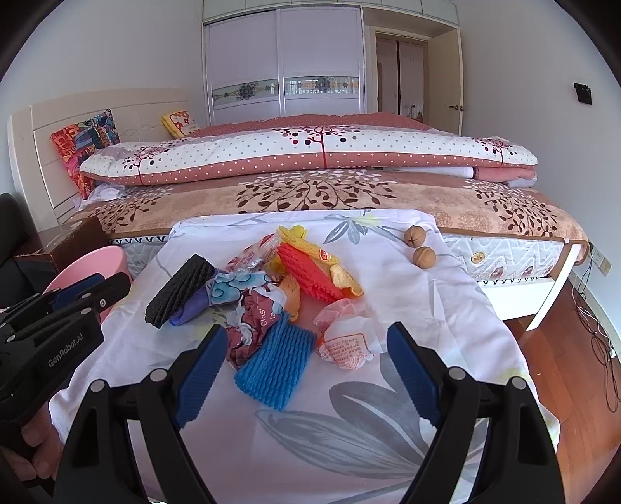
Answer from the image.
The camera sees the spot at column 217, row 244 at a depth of 15.2 inches.
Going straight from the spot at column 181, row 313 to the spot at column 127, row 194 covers 31.5 inches.
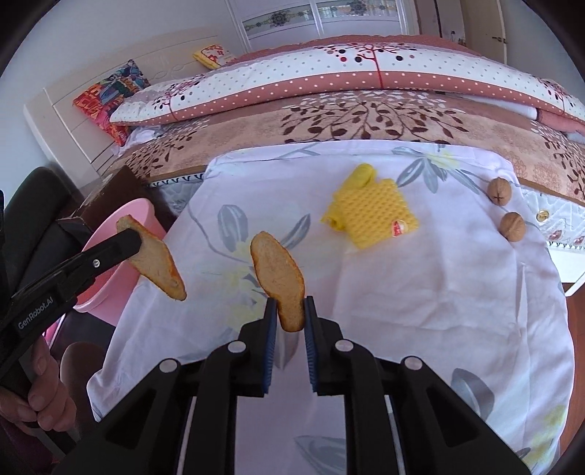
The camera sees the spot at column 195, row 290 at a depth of 8.7 inches.
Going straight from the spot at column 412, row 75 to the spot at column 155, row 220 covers 23.5 inches.
